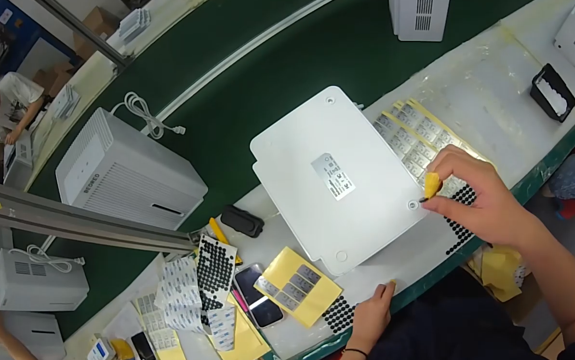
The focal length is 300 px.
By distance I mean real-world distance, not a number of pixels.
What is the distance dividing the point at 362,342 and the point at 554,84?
85.0cm

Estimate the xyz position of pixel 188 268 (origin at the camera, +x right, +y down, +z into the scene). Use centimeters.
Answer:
(-26.0, 22.6, 71.7)

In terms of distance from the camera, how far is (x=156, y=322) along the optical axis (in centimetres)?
70.5

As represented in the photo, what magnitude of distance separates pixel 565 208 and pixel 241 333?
1.539m

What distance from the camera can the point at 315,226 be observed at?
1.038 feet

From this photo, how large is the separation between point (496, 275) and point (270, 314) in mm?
1055

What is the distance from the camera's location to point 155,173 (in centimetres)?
65.7

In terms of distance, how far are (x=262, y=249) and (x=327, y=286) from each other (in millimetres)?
172

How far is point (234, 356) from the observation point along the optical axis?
24.80 inches

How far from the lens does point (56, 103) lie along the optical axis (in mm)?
1150

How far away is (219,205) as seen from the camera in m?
0.731

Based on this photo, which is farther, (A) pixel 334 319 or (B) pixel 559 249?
(A) pixel 334 319

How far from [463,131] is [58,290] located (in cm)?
128.9

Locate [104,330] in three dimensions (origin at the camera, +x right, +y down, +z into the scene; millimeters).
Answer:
(-611, 479, 747)

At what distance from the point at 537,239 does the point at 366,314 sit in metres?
0.374

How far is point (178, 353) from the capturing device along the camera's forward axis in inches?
25.89

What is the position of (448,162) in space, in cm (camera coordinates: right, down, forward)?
(14.3, -1.7, 23.9)

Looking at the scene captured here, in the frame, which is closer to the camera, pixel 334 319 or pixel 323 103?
pixel 323 103

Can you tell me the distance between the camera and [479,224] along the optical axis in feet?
0.789

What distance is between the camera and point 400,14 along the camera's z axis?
0.658m
